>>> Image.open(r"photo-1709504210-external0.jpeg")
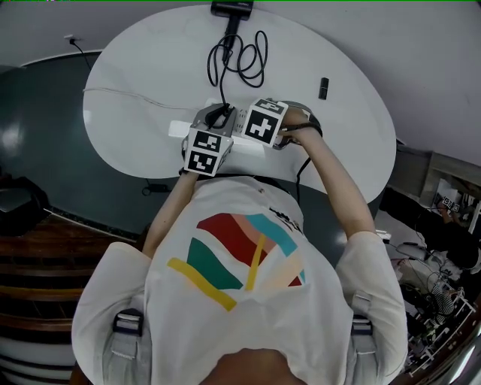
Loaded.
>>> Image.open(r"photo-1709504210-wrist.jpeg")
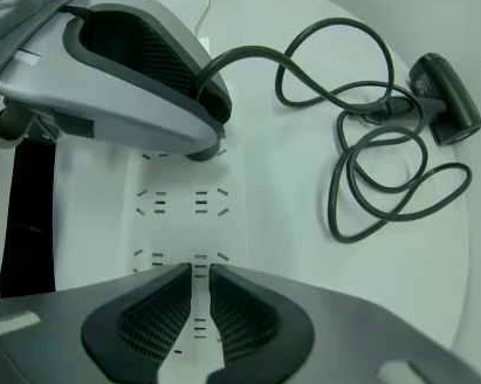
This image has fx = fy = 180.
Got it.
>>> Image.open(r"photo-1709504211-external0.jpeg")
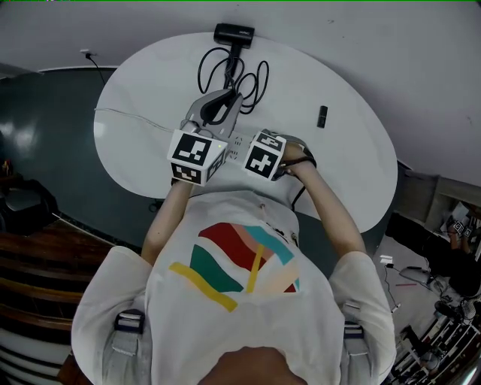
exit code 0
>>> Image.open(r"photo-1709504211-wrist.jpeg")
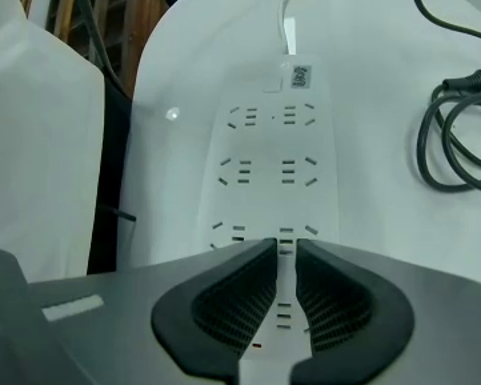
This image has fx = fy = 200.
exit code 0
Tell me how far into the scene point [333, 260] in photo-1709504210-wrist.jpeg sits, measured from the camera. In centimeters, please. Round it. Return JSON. {"estimate_cm": 15}
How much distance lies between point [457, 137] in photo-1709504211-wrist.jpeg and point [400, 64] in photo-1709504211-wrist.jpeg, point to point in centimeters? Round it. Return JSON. {"estimate_cm": 10}
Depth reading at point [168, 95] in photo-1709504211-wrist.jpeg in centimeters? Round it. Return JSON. {"estimate_cm": 21}
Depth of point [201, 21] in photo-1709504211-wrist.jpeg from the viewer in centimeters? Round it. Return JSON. {"estimate_cm": 23}
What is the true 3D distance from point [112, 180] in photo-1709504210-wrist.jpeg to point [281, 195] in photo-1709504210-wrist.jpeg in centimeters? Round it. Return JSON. {"estimate_cm": 16}
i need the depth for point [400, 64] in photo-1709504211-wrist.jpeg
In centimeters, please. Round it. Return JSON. {"estimate_cm": 13}
